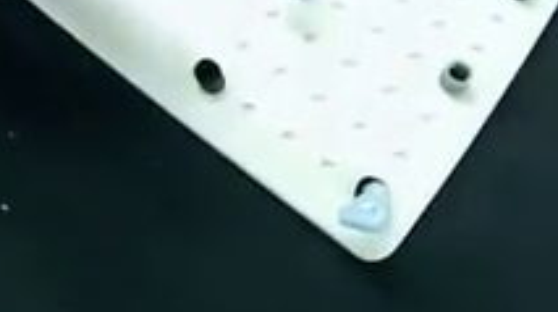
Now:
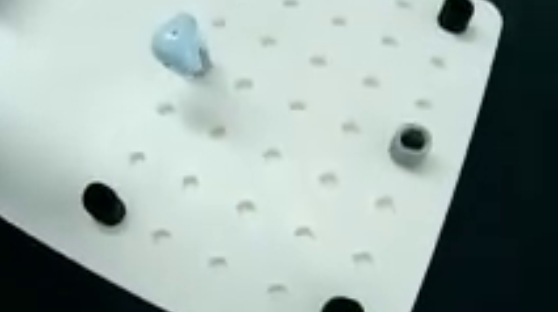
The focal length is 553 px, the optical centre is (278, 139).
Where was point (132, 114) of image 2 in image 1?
[244, 13]
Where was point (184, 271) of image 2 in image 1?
[261, 137]
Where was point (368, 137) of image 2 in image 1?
[426, 65]
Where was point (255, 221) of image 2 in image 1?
[324, 110]
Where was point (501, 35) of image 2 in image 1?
[557, 8]
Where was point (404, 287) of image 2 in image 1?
[427, 183]
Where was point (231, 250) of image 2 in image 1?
[300, 128]
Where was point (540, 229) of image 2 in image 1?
[553, 175]
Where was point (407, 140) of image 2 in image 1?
[454, 73]
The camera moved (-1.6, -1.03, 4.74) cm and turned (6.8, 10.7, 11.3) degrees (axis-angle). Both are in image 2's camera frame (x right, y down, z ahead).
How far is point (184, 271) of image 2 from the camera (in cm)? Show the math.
Match in image 1: (261, 137)
Lens distortion: small
Corrected for the turn = (261, 137) rotated by (-6.8, -10.7, -11.3) degrees = (162, 217)
Disparity in y = 217 - 271 = -54 px
Pixels from centre = 217 - 139 = 78 px
Depth = (focal length × move down - pixels from centre × move ahead) / disparity = (553 × (-1.03) - 78 × 4.74) / (-54) = (-569.59 - 369.72) / (-54) = -939.31 / (-54) = 17.4 cm
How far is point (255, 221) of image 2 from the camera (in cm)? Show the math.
Match in image 1: (324, 110)
Lens distortion: small
Corrected for the turn = (324, 110) rotated by (-6.8, -10.7, -11.3) degrees = (221, 177)
Disparity in y = 177 - 221 = -44 px
Pixels from centre = 177 - 139 = 38 px
Depth = (focal length × move down - pixels from centre × move ahead) / disparity = (553 × (-1.03) - 38 × 4.74) / (-44) = (-569.59 - 180.12) / (-44) = -749.71 / (-44) = 17.0 cm
